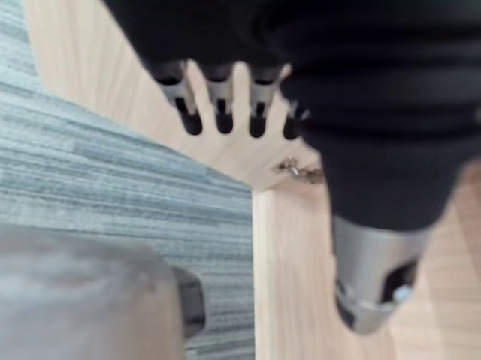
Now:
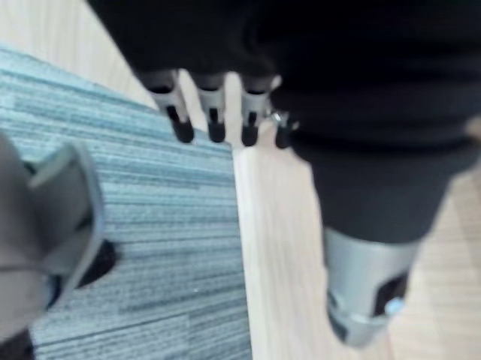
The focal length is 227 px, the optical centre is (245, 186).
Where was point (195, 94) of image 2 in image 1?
[222, 148]
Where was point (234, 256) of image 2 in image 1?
[246, 294]
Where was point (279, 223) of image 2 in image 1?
[291, 266]
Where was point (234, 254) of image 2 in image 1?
[246, 292]
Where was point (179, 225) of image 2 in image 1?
[197, 260]
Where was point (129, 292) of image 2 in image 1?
hidden
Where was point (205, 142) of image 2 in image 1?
[227, 182]
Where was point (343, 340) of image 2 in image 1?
on the gripper
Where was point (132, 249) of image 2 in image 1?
hidden
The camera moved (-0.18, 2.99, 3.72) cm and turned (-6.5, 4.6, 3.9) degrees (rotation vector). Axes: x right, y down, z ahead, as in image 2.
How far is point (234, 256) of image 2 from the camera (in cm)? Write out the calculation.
In image 1: (246, 294)
Lens distortion: small
Without the rotation = (246, 294) rotated by (6.5, -4.6, -3.9) degrees = (234, 264)
Shift in y = 264 - 256 = 8 px, too small to triangulate
Depth ~ 43.6 cm
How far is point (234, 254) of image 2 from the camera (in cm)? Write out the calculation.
In image 1: (246, 292)
Lens distortion: small
Without the rotation = (246, 292) rotated by (6.5, -4.6, -3.9) degrees = (234, 263)
Shift in y = 263 - 254 = 9 px, too small to triangulate
Depth ~ 43.7 cm
